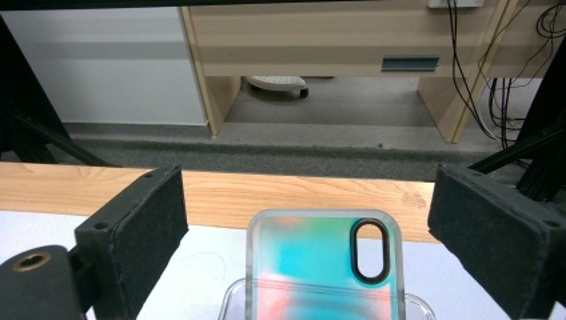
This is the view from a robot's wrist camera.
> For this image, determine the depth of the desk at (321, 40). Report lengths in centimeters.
115.8 cm.
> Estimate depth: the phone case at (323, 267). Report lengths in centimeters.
14.5 cm.
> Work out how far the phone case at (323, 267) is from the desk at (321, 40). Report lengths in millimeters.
1154 mm.
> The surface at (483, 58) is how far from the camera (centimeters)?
110.2 cm.
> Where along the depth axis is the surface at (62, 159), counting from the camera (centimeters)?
141.3 cm.
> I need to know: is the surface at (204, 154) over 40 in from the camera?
Yes.
